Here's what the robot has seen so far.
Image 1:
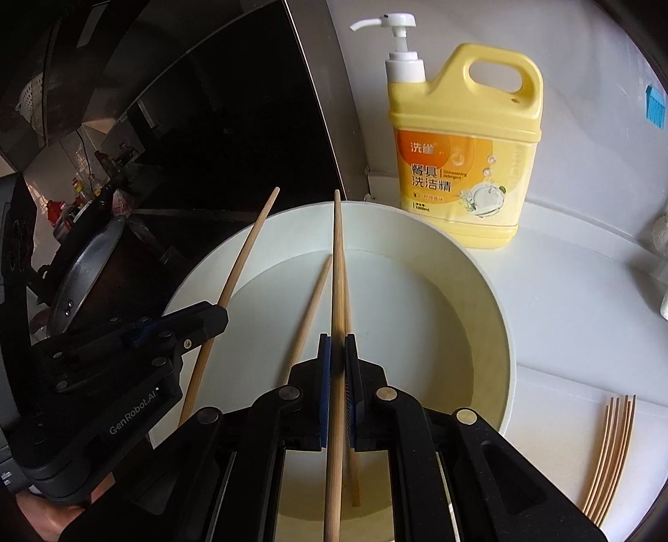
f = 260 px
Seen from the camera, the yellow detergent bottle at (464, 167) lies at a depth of 186 mm.
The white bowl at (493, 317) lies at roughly 146 mm from the camera.
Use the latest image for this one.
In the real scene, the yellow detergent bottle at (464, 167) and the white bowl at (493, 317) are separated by 130 mm, point to point.
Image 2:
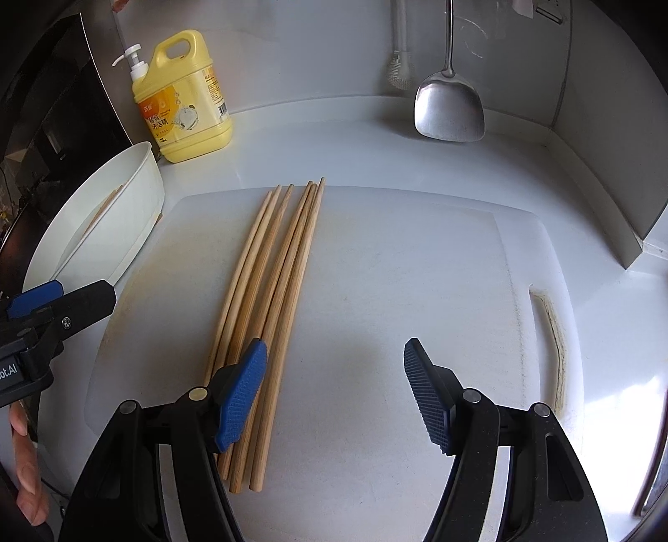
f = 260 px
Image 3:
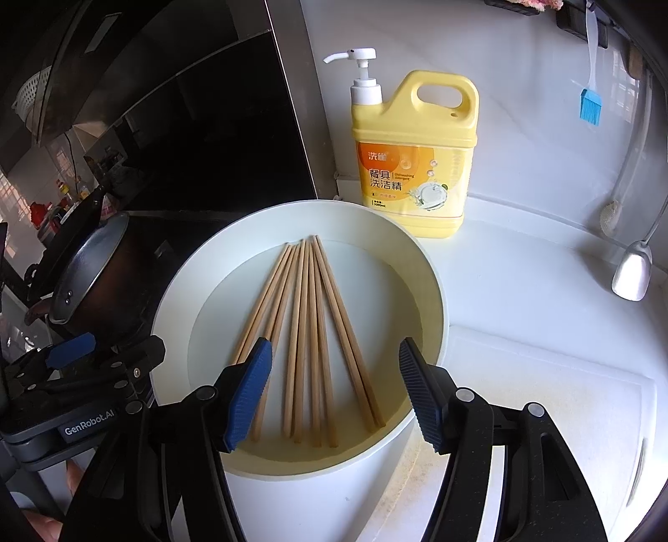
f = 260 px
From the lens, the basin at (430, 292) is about 214 mm away.
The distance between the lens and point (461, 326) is 250 mm.
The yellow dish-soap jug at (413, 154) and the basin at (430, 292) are 146 mm apart.
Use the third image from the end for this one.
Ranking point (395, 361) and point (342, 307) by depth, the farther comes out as point (395, 361).
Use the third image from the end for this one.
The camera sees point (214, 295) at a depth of 256 mm.
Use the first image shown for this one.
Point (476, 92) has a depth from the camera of 134 mm.
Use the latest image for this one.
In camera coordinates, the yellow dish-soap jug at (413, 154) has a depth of 237 mm.
